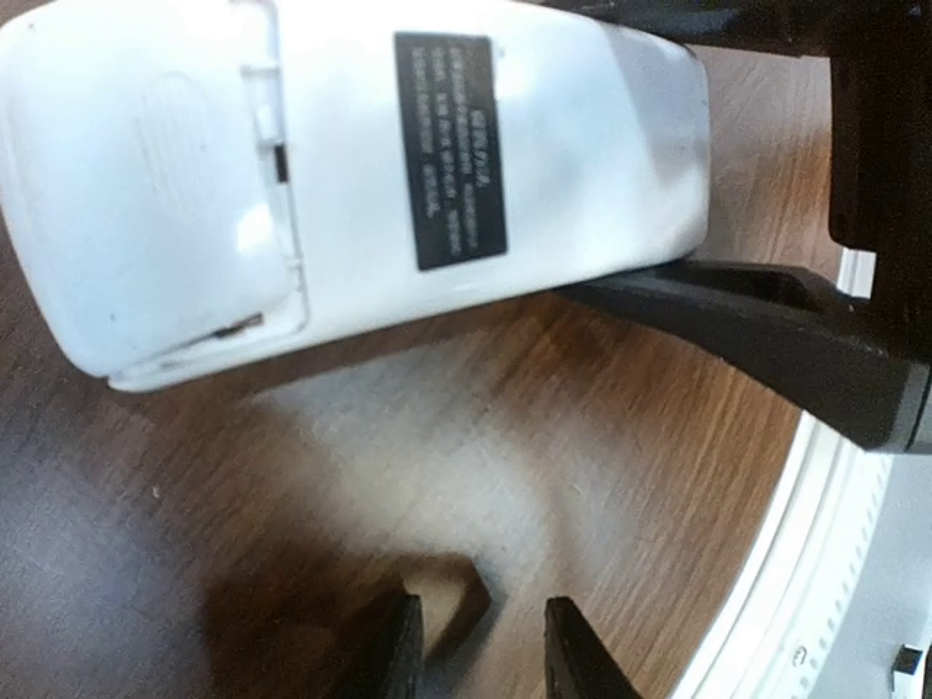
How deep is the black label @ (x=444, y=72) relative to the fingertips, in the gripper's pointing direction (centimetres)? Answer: About 1.1 centimetres.
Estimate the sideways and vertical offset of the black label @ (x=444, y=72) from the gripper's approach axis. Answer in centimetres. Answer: Left: 0.6 centimetres; up: 9.9 centimetres.
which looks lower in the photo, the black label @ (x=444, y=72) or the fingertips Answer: The fingertips.
